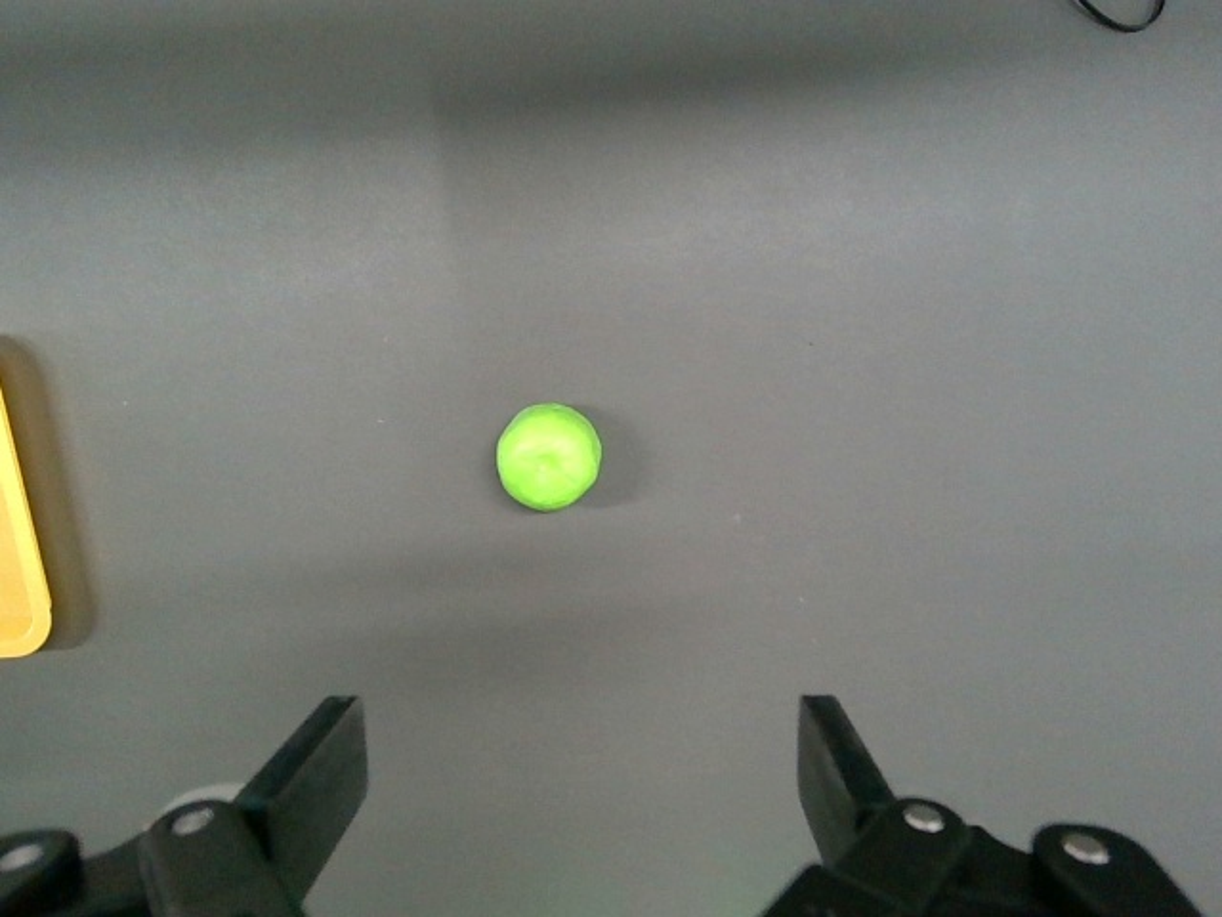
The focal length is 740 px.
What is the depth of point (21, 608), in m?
0.615
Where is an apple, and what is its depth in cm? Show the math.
Position in the image: (548, 459)
Endpoints: (509, 496), (586, 419)
Apparent span = √((586 − 509)² + (496 − 419)²) = 109 px
Actual span ≈ 7.8 cm
Depth = focal length × actual span / apparent span = 740 × 7.8 / 109 = 53.0 cm
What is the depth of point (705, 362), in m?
0.570
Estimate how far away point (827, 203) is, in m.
0.545
